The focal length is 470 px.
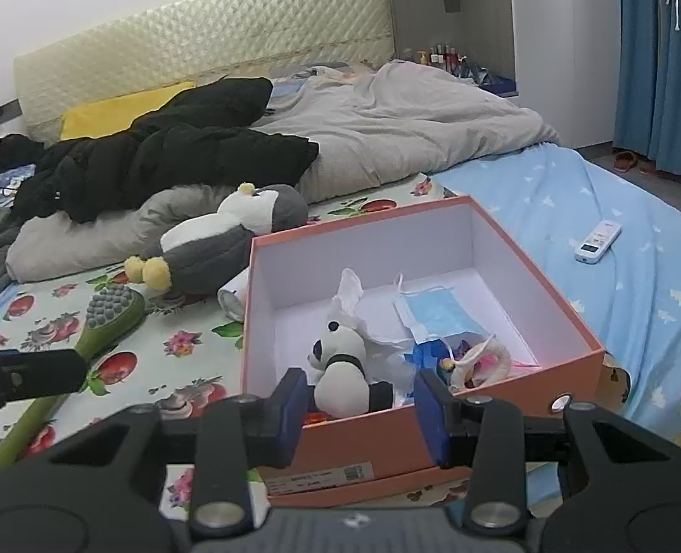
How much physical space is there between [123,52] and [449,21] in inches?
63.75

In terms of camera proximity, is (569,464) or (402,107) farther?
(402,107)

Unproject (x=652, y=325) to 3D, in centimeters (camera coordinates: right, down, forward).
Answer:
(39.9, 6.5, 50.6)

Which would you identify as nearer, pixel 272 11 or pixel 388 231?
pixel 388 231

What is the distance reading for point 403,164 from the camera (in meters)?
0.985

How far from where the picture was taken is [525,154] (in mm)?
1043

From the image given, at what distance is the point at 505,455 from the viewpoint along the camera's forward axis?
7.1 cm

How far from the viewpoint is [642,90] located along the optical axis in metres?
1.988

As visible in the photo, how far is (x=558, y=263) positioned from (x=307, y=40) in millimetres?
1791

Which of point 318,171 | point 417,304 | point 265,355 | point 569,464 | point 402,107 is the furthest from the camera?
point 402,107

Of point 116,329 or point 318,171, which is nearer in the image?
point 116,329

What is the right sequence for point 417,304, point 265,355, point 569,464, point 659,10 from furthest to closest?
point 659,10
point 417,304
point 265,355
point 569,464

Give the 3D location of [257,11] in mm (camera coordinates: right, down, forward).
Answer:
(-391, -1210, 1886)

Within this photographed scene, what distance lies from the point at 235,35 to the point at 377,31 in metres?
0.678

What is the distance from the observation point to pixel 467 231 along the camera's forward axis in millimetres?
654

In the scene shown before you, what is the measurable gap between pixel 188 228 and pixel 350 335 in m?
0.357

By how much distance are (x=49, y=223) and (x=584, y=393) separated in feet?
3.690

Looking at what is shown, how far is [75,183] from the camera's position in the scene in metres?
0.894

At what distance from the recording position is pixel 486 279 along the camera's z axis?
2.092 ft

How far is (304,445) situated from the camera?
1.155 ft

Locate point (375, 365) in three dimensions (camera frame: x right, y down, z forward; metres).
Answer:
(0.039, 0.100, 0.521)

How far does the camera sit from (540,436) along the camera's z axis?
0.273ft

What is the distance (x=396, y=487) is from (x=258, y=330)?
0.229 m
